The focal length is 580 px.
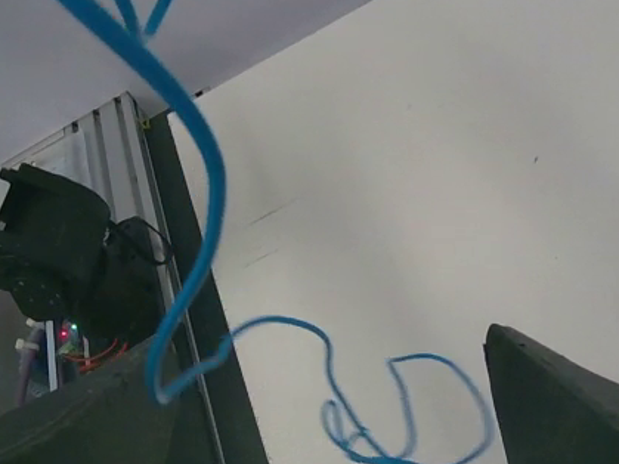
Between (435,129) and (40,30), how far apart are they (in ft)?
1.40

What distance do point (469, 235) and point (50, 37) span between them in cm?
49.1

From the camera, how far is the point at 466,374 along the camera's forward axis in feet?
1.18

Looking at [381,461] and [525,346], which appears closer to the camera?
[525,346]

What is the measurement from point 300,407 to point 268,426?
0.03m

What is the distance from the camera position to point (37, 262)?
14.66 inches

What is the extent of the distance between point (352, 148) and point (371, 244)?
0.11m

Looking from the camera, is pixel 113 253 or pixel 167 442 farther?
pixel 113 253

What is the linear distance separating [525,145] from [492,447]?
0.24 metres

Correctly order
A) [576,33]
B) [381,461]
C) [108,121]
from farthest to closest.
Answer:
[108,121], [576,33], [381,461]

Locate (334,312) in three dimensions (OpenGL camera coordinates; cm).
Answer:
(1.9, -6.0, -42.5)

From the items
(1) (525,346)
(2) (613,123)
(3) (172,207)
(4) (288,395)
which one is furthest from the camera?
(3) (172,207)

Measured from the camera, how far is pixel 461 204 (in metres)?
0.44

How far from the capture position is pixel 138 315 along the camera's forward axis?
1.512ft

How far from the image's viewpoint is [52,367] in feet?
1.63

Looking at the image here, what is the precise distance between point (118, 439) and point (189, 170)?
495 mm

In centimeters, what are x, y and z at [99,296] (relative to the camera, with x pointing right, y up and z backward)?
(-15.4, -4.8, -43.0)

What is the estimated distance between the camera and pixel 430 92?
0.52 m

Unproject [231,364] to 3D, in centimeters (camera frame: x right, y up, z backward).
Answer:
(-5.9, -10.0, -43.4)

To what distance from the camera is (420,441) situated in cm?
34.8

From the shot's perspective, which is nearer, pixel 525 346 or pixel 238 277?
pixel 525 346

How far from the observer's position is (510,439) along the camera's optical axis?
0.13 metres

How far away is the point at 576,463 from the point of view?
9.2cm
